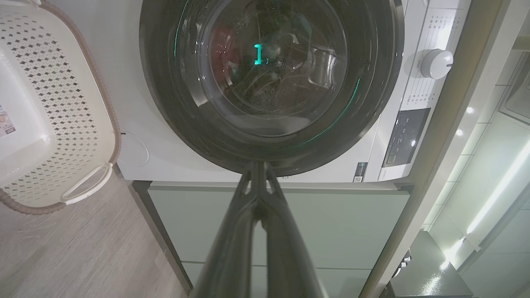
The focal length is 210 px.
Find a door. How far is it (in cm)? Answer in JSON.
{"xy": [372, 82], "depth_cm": 38.9}
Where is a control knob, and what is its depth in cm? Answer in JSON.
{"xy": [434, 63], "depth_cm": 37.9}
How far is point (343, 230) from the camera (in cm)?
64.1
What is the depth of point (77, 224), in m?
0.486
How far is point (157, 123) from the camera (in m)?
0.498
